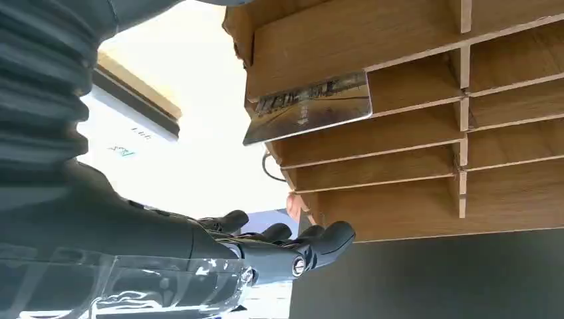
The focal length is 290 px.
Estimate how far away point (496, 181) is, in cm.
20.5
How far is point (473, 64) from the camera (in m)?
0.138
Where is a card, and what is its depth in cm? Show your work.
Position in the image: (308, 108)
Edge pixels: (251, 121), (368, 92)
Size in pixels = √((368 - 251)² + (121 - 92)²) = 121 px
Physical size ≈ 5.5 cm
Depth = focal length × physical size / size in pixels = 290 × 5.5 / 121 = 13.2 cm
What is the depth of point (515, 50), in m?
0.134
